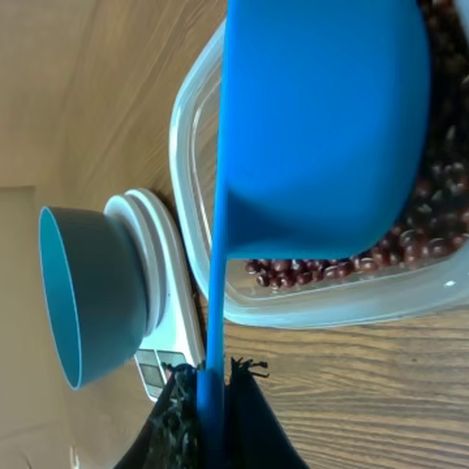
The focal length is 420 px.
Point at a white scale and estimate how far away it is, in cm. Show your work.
Position in the image: (171, 344)
Edge pixels: (135, 190), (172, 363)
Size in pixels = sqrt((172 - 135)^2 + (363 - 190)^2) = 177 px
Real size: about 16.6 cm
Distance = focal length * real size / size in pixels = 420 * 16.6 / 177 = 39.4 cm
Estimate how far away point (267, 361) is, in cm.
29.5
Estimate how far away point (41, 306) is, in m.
1.150
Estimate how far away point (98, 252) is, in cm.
33.9
